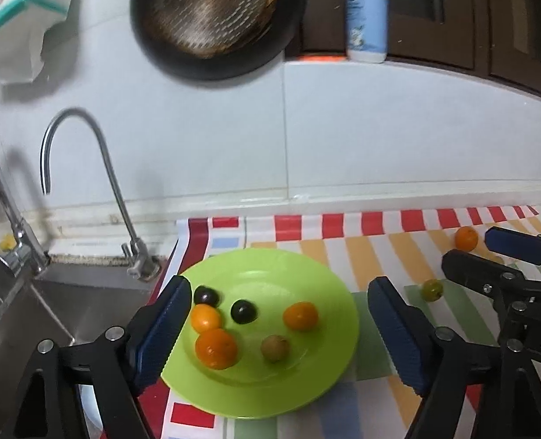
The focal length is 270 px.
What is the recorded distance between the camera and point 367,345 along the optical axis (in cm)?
24.4

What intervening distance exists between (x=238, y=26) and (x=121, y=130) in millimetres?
234

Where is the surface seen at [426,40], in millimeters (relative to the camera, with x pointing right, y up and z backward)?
(265, 305, -327)

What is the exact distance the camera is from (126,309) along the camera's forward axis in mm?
323

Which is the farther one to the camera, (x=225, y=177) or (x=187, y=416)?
(x=225, y=177)

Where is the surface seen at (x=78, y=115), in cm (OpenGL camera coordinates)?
(-20.0, 10.5, -21.2)

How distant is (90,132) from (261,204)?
12.14 inches

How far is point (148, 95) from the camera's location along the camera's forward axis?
324 mm

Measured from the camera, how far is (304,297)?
0.975ft

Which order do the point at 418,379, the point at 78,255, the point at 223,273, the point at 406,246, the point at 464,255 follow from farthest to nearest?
the point at 78,255 → the point at 406,246 → the point at 223,273 → the point at 464,255 → the point at 418,379

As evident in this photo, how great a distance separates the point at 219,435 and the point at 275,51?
0.41 meters

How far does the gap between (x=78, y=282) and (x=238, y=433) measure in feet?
1.18

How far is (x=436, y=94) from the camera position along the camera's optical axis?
32.0cm

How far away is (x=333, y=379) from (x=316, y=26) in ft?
1.49

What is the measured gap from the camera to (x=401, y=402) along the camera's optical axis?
18.3cm

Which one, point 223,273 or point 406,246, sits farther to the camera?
point 406,246

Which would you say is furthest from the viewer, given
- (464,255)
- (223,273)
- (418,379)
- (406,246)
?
(406,246)

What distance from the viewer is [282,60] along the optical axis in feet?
1.01

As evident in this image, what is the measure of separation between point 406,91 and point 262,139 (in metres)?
0.23

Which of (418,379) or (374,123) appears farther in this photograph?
(374,123)

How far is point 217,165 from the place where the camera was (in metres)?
0.39

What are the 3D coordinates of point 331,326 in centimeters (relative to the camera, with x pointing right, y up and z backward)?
(6.2, -11.0, -25.7)

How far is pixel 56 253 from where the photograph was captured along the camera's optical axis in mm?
406
